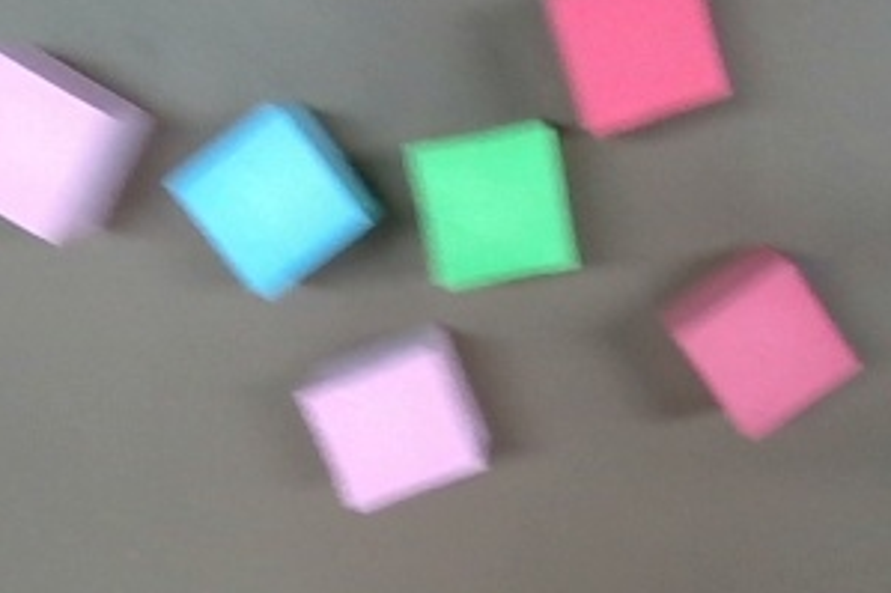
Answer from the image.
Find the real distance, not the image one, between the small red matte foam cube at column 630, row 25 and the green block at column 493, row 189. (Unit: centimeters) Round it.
~9 centimetres
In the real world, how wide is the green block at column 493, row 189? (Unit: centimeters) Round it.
~6 centimetres
